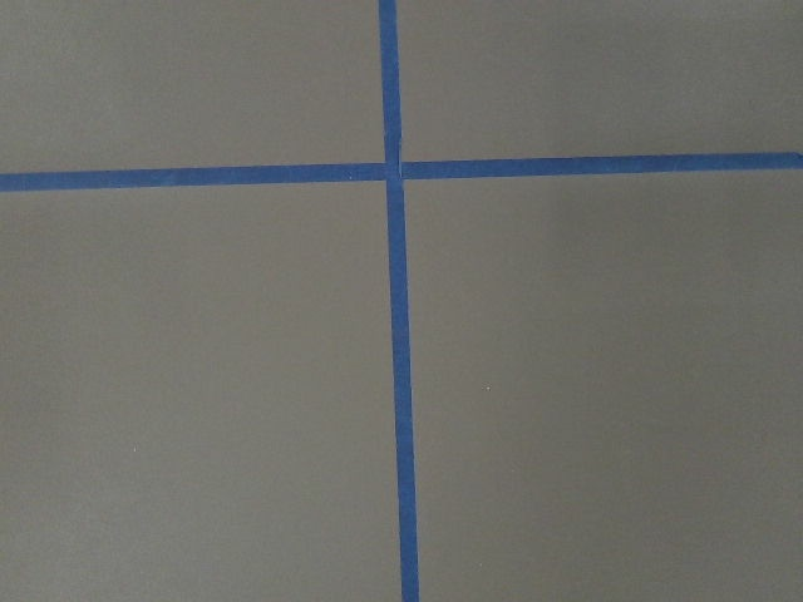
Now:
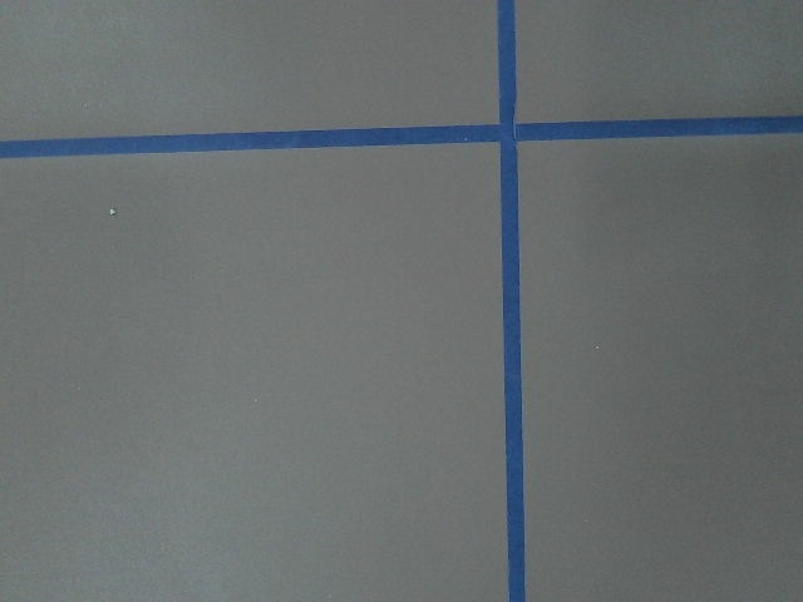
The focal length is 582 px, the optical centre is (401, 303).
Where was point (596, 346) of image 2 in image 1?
[487, 388]
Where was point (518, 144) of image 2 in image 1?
[404, 183]
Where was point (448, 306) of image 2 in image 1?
[336, 349]
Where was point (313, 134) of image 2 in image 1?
[191, 172]
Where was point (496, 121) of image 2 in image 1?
[381, 159]
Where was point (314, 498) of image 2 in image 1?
[198, 554]
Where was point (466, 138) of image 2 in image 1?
[351, 177]
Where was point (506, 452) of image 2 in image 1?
[398, 498]
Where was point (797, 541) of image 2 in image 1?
[691, 579]
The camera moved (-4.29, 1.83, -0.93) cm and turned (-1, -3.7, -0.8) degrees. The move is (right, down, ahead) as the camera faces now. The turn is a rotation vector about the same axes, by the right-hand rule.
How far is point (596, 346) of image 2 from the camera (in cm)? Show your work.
Match in image 1: (487, 388)
Lens distortion: small
Corrected for the turn = (487, 388) rotated by (1, 3.7, 0.8) degrees = (524, 380)
Disparity in x = 524 − 596 = -72 px
Pixels from centre = 524 − 401 = 123 px
Depth = (focal length × move right − pixels from centre × move ahead) ÷ disparity = (582 × (-4.29) − 123 × (-0.93)) ÷ (-72) = (-2496.78 − (-114.39)) ÷ (-72) = -2382.39 ÷ (-72) = 33.1 cm
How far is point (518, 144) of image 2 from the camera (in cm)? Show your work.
Match in image 1: (404, 183)
Lens distortion: small
Corrected for the turn = (404, 183) rotated by (1, 3.7, 0.8) degrees = (443, 172)
Disparity in x = 443 − 518 = -75 px
Pixels from centre = 443 − 401 = 42 px
Depth = (focal length × move right − pixels from centre × move ahead) ÷ disparity = (582 × (-4.29) − 42 × (-0.93)) ÷ (-75) = (-2496.78 − (-39.06)) ÷ (-75) = -2457.72 ÷ (-75) = 32.8 cm
